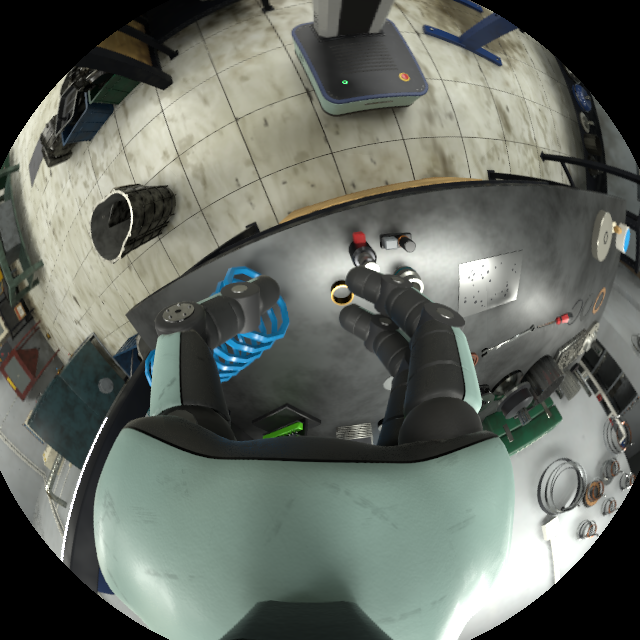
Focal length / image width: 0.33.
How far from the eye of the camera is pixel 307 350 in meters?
0.378

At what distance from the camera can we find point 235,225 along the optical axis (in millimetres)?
1074

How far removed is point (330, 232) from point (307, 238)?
0.031 m

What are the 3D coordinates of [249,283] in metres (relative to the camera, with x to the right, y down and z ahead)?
(-0.044, -0.023, 0.128)

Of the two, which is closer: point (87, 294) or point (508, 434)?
point (508, 434)

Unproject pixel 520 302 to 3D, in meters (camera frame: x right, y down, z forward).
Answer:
(0.429, -0.037, 0.312)

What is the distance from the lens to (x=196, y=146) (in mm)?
770

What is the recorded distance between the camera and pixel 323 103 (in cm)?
58.8

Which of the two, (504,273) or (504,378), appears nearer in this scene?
(504,273)

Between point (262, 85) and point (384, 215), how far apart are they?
1207 mm

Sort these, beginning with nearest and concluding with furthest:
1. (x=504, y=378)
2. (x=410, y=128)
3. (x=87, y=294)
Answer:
1. (x=504, y=378)
2. (x=410, y=128)
3. (x=87, y=294)

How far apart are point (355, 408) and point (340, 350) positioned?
209 mm

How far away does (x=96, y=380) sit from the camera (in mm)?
1457

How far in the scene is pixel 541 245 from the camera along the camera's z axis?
235mm

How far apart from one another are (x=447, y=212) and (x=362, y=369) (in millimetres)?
317

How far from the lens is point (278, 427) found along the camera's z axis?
0.531 m

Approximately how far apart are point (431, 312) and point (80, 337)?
3.831 metres

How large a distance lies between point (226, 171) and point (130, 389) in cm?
111.2

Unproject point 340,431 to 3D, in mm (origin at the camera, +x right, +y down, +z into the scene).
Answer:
(57, 312, 539)

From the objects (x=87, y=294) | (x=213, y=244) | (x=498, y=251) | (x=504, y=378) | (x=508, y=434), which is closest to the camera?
(x=498, y=251)

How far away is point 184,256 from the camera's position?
1163 mm

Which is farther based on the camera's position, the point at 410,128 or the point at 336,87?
the point at 410,128

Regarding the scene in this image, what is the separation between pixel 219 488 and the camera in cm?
2.2
